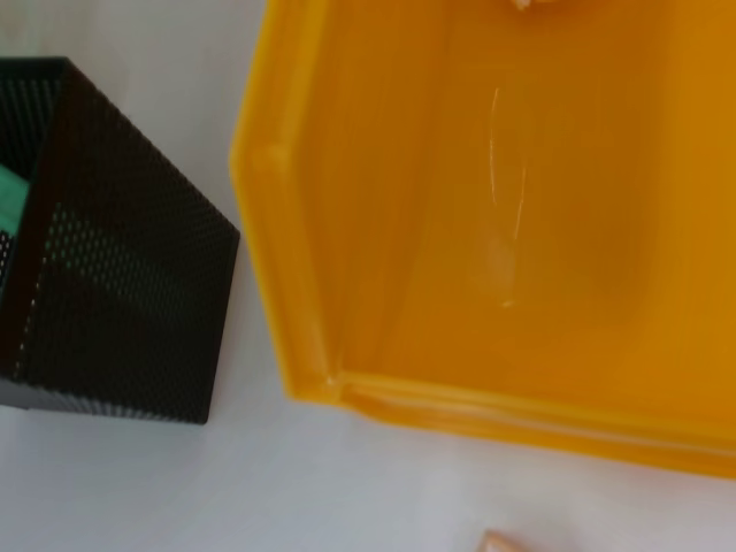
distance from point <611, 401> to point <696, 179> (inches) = 3.2
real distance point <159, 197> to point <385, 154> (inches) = 2.6
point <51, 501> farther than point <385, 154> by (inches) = 1.6
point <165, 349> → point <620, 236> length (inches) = 6.0
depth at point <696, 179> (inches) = 9.4
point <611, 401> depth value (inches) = 8.7
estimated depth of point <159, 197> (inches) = 7.9
